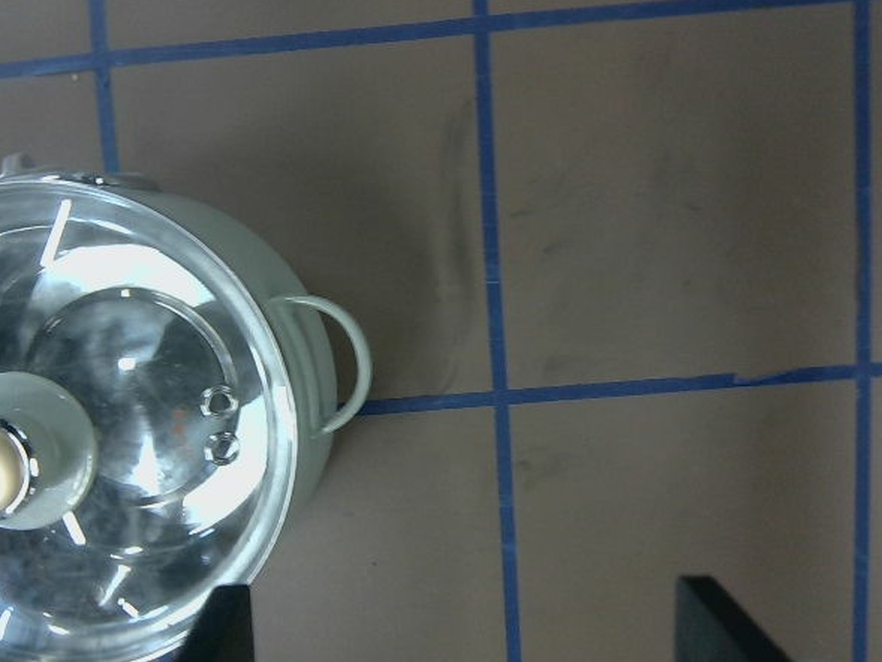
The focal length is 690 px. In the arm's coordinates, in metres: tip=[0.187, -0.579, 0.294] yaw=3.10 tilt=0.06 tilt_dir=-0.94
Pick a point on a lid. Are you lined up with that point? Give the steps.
Lid: at (150, 355)
Spot straight below the gripper: (443, 405)
Error right in the picture: about -0.165 m
Error up in the picture: about 0.042 m
Picture right, in the arm's axes = (cos(yaw), sin(yaw)) = (cos(3.10), sin(3.10)) = (-0.999, 0.042)
Picture up, in the arm's axes = (-sin(yaw), cos(yaw)) = (-0.042, -0.999)
Move = error right * picture right + error up * picture up = -0.165 * (-0.999, 0.042) + 0.042 * (-0.042, -0.999) = (0.163, -0.049) m
New position = tip + move = (0.187, -0.579) + (0.163, -0.049) = (0.350, -0.628) m
Length of the move = sqrt(0.163^2 + (-0.049)^2) = 0.170 m
Lined up (within 0.02 m)? 0.170 >= 0.02, so no
